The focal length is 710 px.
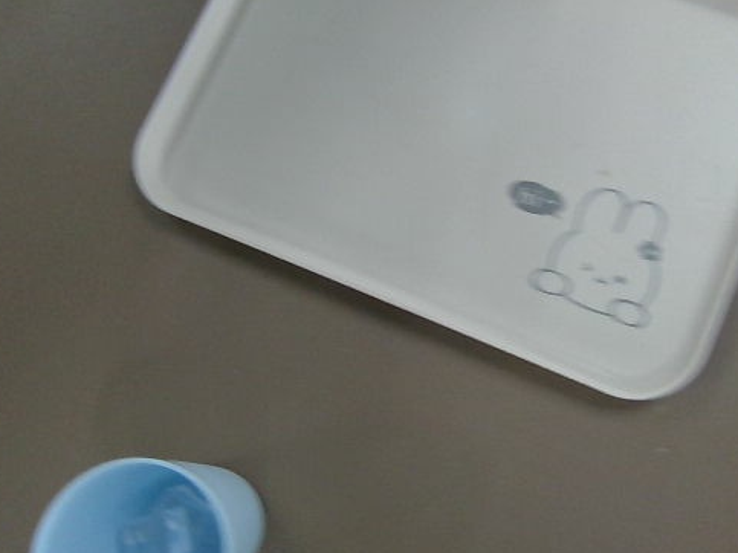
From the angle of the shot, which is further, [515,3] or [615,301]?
[515,3]

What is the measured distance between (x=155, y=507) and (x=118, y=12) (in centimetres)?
26.6

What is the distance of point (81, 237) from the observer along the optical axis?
0.382m

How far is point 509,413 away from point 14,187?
28.6 centimetres

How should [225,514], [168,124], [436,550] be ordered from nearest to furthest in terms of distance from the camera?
[225,514]
[436,550]
[168,124]

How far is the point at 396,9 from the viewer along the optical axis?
38.5 cm

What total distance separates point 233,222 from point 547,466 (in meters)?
0.200

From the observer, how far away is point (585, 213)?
1.158ft

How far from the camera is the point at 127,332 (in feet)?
1.213

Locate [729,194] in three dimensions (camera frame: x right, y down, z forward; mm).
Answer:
(182, -41, 346)

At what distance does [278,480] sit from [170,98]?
20.7 cm

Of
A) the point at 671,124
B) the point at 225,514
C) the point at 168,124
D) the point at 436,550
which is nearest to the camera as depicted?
the point at 225,514

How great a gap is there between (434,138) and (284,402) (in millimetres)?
156

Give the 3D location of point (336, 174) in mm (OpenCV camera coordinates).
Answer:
(-16, -53, 372)

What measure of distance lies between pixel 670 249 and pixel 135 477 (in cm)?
27.2

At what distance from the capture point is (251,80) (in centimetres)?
38.7

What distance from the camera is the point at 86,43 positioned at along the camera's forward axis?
1.323ft

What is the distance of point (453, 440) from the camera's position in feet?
1.118

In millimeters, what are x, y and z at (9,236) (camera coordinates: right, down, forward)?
(-189, -21, 387)

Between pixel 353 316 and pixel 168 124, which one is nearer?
pixel 353 316

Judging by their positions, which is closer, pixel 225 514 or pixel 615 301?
pixel 225 514

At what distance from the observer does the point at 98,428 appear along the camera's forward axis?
1.188 feet

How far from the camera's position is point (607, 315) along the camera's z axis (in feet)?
1.122
